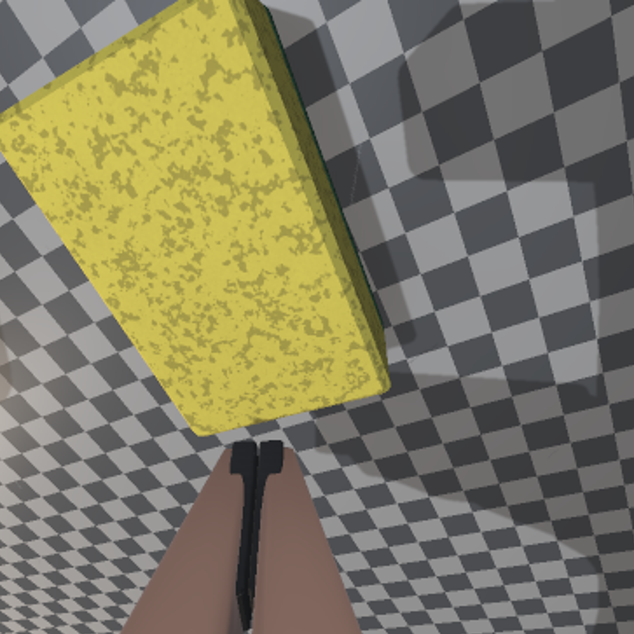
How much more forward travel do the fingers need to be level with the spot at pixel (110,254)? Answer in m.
0.014m
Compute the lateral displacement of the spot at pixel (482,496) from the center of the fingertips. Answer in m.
Right: 0.081m
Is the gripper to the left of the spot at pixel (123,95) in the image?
No
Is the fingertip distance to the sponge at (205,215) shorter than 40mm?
No
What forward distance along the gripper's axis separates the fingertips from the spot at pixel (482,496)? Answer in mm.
30mm
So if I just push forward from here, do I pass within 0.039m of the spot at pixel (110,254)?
No
